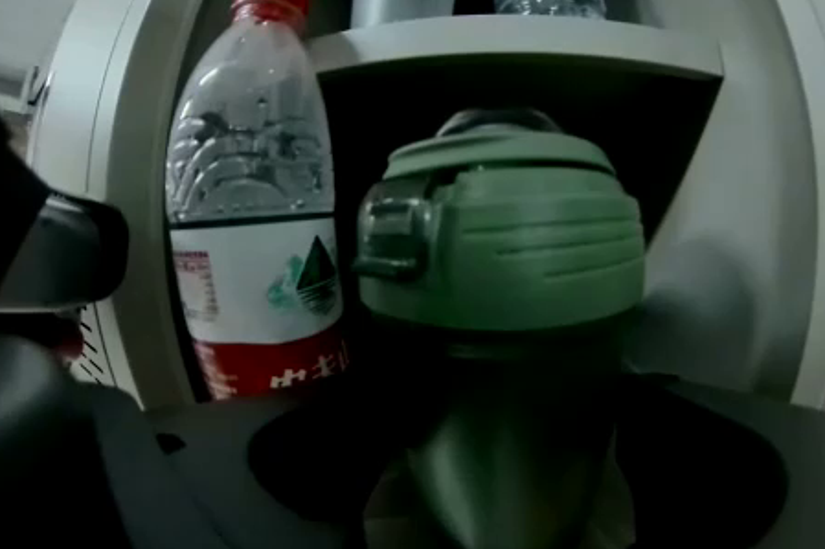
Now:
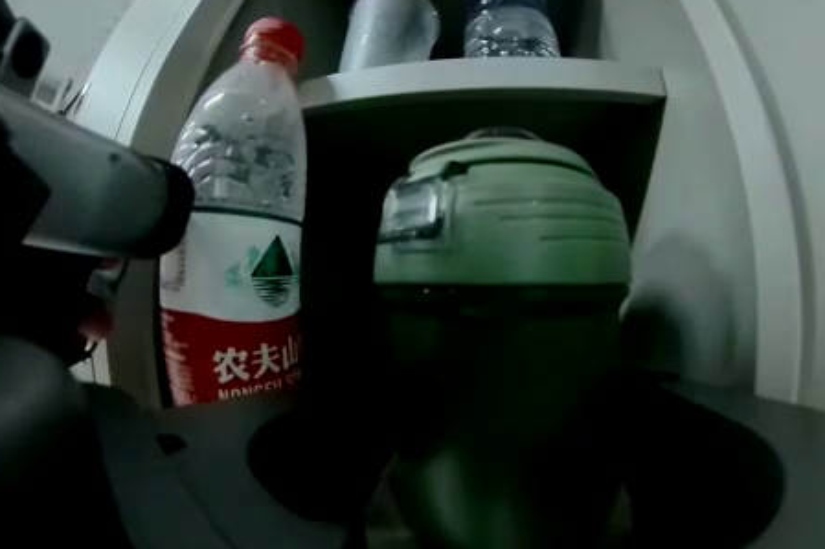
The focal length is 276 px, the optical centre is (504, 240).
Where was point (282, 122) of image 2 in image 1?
[296, 94]
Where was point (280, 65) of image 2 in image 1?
[285, 24]
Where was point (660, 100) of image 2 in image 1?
[716, 79]
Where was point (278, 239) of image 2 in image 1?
[317, 241]
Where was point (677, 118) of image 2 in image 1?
[731, 103]
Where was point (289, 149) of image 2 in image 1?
[312, 130]
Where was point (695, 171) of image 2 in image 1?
[745, 161]
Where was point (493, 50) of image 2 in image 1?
[533, 2]
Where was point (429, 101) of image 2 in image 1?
[469, 64]
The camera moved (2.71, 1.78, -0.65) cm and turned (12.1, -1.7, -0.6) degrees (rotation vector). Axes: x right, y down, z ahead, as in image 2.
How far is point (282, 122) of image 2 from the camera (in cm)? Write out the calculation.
Same point in image 1: (296, 94)
Lens distortion: too large to triangulate
Estimated depth ≈ 9.5 cm
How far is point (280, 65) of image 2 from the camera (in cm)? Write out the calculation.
Same point in image 1: (285, 24)
Lens distortion: too large to triangulate
Estimated depth ≈ 9.9 cm
